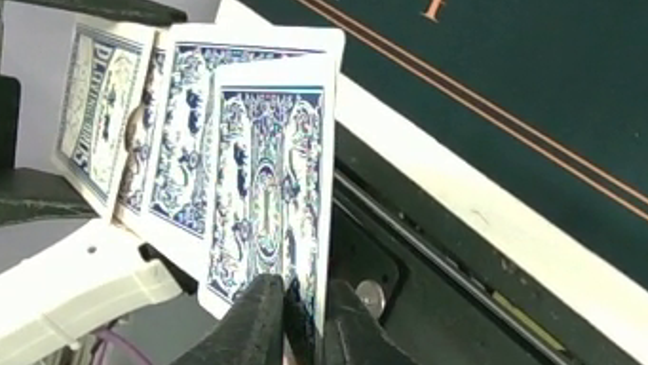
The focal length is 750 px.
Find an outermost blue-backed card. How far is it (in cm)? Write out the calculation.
Position in the image: (111, 54)
Edges: (79, 190), (116, 25)
Size in pixels = sqrt((116 - 79)^2 + (190 - 25)^2) = 169 px
Physical size: about 6.2 cm
Distance = focal length * physical size / size in pixels = 750 * 6.2 / 169 = 27.5 cm
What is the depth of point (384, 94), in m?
0.546
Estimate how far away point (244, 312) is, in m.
0.117
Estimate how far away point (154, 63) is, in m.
0.242
